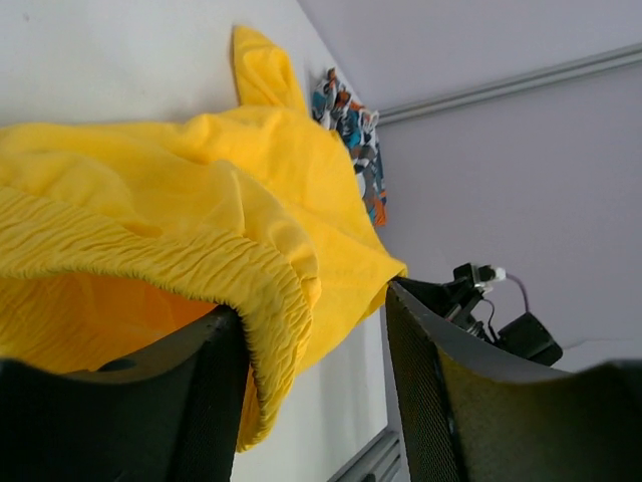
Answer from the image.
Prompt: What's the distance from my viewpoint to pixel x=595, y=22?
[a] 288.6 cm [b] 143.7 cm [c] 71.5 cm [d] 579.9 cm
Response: c

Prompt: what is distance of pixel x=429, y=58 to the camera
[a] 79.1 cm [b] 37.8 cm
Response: a

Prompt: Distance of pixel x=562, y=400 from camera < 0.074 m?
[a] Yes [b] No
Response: a

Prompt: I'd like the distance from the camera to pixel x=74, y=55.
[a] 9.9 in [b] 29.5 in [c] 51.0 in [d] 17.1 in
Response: a

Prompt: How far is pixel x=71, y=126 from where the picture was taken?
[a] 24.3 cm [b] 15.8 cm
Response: a

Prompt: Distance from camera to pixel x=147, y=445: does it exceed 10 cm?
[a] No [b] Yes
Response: a

